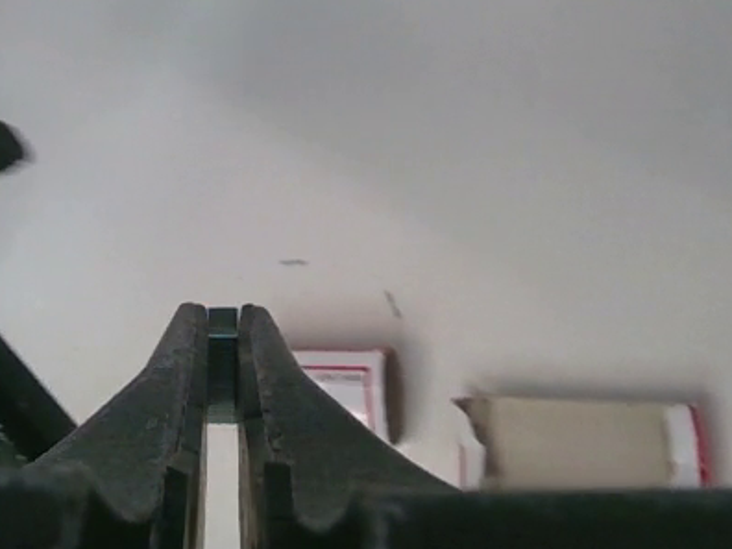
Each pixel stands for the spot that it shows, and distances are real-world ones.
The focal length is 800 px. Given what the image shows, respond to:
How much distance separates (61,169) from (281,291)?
17.7 centimetres

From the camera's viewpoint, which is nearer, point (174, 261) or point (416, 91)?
point (416, 91)

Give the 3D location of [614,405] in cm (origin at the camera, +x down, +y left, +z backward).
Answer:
(4.4, -8.3, -29.2)

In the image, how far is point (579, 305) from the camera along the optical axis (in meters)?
0.301

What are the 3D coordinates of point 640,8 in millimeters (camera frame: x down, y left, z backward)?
(-97, -98, -303)

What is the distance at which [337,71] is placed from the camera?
362 millimetres

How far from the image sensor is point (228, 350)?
0.117 metres

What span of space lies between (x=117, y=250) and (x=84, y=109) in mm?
93

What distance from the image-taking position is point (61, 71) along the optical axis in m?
0.457

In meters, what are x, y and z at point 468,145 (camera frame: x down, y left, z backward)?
(-0.052, -0.040, -0.328)

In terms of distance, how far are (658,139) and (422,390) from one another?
4.99 inches

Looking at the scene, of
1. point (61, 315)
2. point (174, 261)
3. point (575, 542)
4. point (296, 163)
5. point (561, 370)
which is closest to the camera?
point (575, 542)

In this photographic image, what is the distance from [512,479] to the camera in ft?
0.996

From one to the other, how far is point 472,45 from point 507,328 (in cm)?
11.6

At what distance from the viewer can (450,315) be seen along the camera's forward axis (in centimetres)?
32.4

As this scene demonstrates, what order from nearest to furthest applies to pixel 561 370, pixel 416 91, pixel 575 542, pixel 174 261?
pixel 575 542
pixel 561 370
pixel 416 91
pixel 174 261

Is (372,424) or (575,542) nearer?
(575,542)

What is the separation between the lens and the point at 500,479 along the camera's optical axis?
306mm

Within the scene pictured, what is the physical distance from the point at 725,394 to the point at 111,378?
0.279 m

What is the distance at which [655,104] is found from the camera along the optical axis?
0.297 m

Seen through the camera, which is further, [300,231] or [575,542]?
[300,231]

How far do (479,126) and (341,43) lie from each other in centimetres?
8.1

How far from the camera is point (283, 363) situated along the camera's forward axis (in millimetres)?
111
